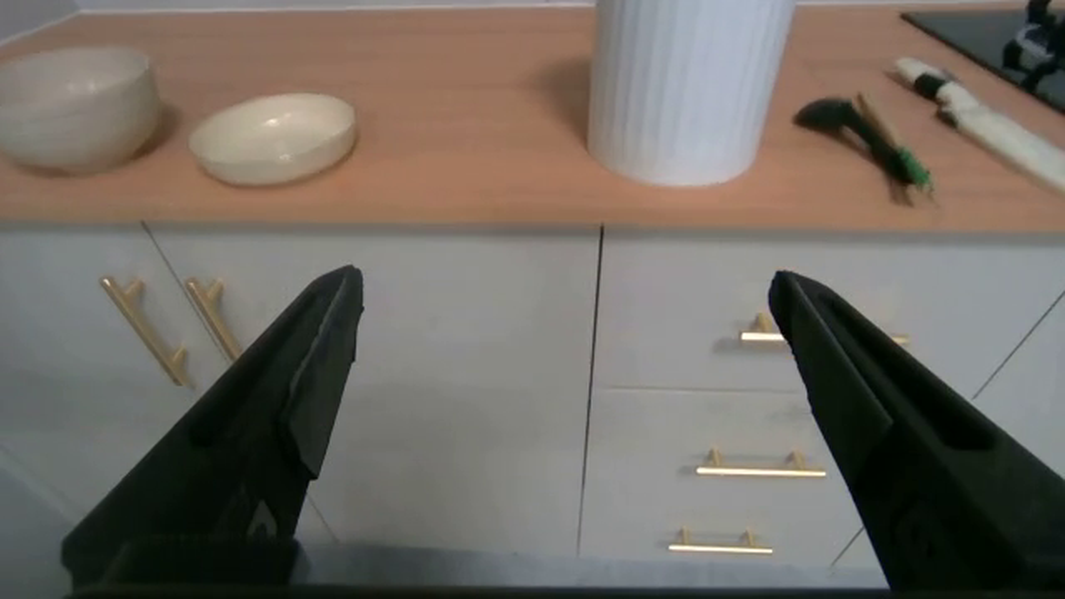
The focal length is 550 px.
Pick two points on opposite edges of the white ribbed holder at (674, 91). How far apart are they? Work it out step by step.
Real size ≈ 14.3 cm
Endpoints: (589, 88), (771, 95)
Size in the image = √((771 - 589)² + (95 - 88)²) = 182 px
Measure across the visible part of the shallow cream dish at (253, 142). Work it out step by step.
Real size ≈ 12.8 cm
Endpoints: (192, 151), (355, 128)
Size in the image = √((355 - 192)² + (151 - 128)²) = 165 px
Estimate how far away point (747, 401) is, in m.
0.630
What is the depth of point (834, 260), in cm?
47.0
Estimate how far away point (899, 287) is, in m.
0.484
